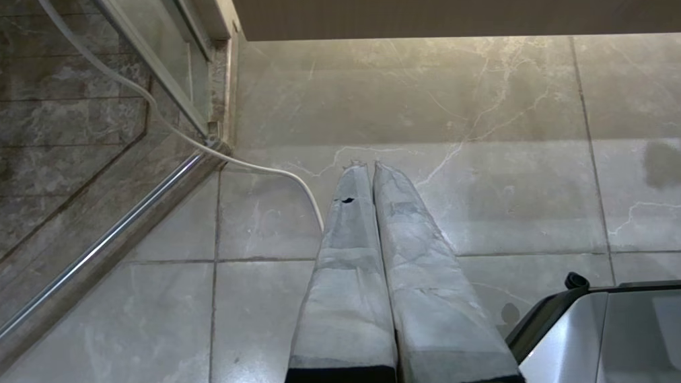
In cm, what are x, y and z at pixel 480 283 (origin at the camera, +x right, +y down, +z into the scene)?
(20.2, 13.3, 63.0)

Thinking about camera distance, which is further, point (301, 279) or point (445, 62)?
point (445, 62)

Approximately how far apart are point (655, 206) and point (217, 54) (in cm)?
71.1

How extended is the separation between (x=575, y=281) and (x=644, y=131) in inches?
15.60

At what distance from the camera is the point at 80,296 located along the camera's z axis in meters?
0.606

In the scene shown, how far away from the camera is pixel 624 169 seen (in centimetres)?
68.0

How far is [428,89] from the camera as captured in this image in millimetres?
711

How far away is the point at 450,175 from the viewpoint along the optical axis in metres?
0.673

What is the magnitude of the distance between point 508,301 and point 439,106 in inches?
12.48

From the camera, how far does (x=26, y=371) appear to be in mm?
583

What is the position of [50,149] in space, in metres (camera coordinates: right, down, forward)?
(-0.446, -0.064, 0.653)

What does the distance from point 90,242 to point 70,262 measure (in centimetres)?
3.7

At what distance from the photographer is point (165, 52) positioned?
0.489m

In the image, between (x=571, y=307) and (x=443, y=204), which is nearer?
(x=571, y=307)

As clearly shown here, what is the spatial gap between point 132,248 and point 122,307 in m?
0.086

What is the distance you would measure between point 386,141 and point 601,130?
34.2 centimetres

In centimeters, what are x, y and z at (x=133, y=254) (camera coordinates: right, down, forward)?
(-30.5, 9.3, 62.8)

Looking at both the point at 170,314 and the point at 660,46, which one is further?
the point at 660,46

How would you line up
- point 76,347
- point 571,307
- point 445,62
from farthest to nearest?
point 445,62, point 76,347, point 571,307

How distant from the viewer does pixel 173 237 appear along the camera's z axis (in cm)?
63.7

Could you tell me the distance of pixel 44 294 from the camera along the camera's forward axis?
1.896ft

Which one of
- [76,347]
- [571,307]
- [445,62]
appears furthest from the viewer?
[445,62]

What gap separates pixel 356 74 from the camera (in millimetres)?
715
